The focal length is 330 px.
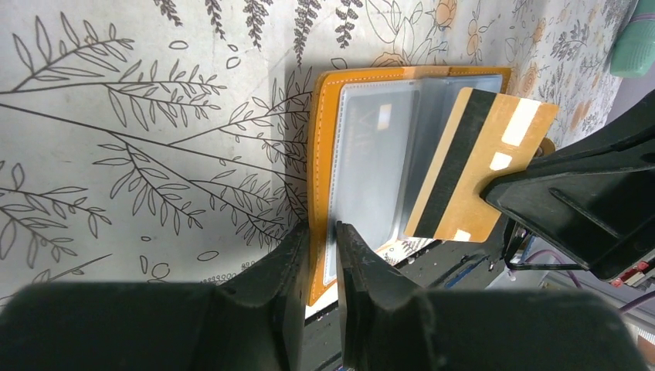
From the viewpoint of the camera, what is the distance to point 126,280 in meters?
0.104

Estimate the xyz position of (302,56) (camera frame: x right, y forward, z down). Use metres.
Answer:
(-0.010, 0.120, -0.048)

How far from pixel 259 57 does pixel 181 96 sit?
0.028 metres

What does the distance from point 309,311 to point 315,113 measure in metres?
0.110

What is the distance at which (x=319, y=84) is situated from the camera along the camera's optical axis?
116mm

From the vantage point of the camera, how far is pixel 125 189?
9.5cm

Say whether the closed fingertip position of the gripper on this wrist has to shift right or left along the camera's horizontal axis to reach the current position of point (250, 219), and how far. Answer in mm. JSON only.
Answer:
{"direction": "left", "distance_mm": 28}

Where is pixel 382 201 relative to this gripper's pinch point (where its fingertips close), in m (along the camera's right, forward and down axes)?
(0.029, 0.021, -0.012)

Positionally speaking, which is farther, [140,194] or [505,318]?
[140,194]

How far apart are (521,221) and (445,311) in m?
0.179

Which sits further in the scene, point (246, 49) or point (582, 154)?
point (582, 154)

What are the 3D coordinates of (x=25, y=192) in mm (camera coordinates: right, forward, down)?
(-74, 80, 1)

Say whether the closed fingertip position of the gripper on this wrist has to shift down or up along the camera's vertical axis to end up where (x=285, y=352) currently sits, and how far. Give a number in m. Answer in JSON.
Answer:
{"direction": "down", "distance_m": 0.017}

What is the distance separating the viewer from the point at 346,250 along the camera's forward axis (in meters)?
0.108

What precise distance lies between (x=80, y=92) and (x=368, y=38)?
0.104 metres

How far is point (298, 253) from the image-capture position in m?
0.105

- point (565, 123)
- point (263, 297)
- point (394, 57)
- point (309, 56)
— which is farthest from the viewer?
point (565, 123)

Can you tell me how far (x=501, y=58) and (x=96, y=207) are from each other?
24.8cm

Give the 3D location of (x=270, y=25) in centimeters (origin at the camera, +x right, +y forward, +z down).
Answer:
(-1.9, 10.8, -5.4)

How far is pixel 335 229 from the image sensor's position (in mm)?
150

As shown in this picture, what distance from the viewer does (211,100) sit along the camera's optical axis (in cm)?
10.3

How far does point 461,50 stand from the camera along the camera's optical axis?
0.624ft

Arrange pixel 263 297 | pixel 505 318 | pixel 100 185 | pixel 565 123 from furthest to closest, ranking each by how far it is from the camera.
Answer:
pixel 565 123 → pixel 100 185 → pixel 263 297 → pixel 505 318

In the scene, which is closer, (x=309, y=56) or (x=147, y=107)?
(x=147, y=107)

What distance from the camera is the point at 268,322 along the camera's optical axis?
0.175ft

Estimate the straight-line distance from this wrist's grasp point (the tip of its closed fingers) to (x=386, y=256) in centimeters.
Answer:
7.9
